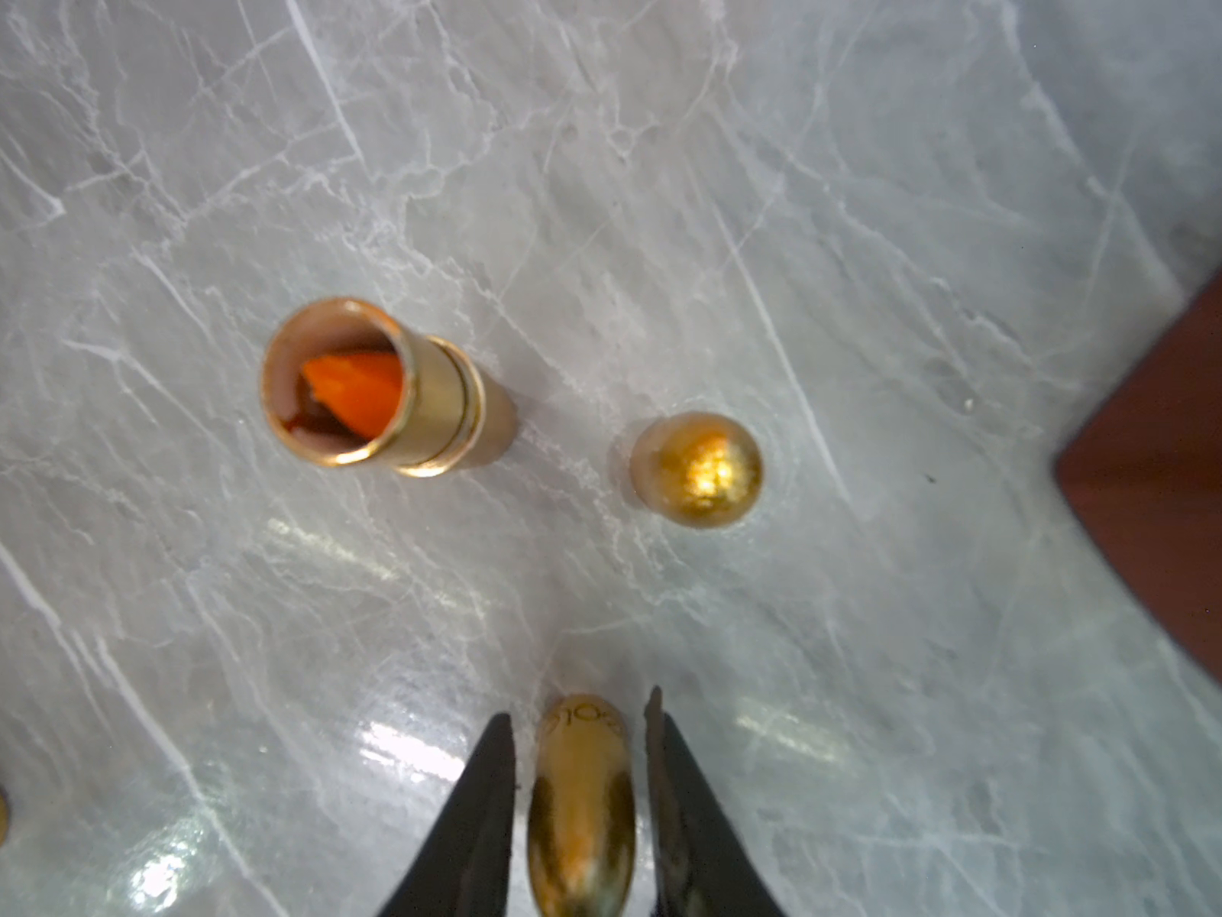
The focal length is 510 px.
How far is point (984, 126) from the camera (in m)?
0.108
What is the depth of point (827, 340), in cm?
10.8
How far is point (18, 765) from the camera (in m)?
0.114
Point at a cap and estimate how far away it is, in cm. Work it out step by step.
Location: (583, 809)
Edge pixels: (531, 805), (634, 805)
Size in pixels = 634 - 531 = 103 px
Physical size ≈ 1.6 cm
Distance from the camera = focal length * physical size / size in pixels = 510 * 1.6 / 103 = 7.9 cm
